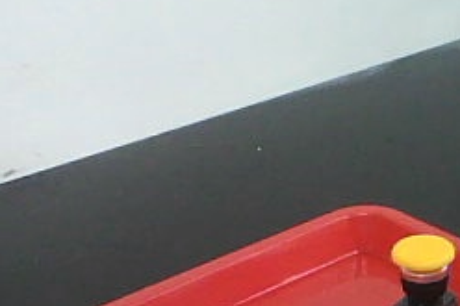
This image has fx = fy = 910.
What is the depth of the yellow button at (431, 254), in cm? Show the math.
Real span ~ 3.7 cm
Endpoints: (392, 254), (455, 254)
Apparent span = 455 - 392 = 63 px
Distance from the camera = focal length * real span / apparent span = 910 * 3.7 / 63 = 53.4 cm
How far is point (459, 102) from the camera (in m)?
1.016
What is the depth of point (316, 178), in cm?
86.6
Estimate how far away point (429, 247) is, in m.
0.555
